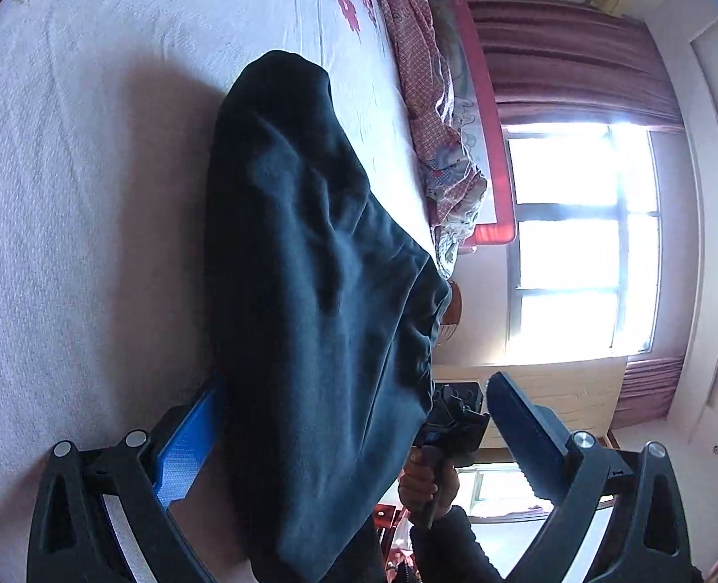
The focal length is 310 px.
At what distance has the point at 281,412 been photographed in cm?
10.8

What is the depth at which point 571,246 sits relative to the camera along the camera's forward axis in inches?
72.46

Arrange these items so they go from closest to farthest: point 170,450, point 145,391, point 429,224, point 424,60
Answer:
1. point 170,450
2. point 145,391
3. point 424,60
4. point 429,224

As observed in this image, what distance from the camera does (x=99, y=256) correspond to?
2.79 inches

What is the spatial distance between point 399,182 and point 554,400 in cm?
219.9

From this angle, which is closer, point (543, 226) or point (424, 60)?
point (424, 60)

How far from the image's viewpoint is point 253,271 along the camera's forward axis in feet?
0.353

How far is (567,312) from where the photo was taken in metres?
1.944

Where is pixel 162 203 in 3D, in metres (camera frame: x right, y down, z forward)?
(-0.074, -0.033, 0.096)

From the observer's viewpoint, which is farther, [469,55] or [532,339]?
[532,339]

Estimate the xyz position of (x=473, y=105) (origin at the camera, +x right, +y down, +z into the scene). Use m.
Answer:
(0.575, -0.931, 1.258)

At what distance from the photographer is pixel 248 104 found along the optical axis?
4.39 inches

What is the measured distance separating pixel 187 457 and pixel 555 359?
248.9cm

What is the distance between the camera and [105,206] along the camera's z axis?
0.072m

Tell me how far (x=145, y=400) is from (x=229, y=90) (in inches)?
5.86

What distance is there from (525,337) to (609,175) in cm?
143.9

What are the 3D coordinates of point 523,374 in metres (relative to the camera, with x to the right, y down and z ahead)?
(1.198, 0.605, 1.961)

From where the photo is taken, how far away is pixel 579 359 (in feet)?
5.858

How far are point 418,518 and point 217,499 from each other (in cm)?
31.6

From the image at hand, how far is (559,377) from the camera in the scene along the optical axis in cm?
185.3

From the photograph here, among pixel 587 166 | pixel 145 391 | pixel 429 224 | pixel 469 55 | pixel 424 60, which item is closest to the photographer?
pixel 145 391

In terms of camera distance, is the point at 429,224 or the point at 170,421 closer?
the point at 170,421

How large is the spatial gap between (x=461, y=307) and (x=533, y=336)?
2.058 feet
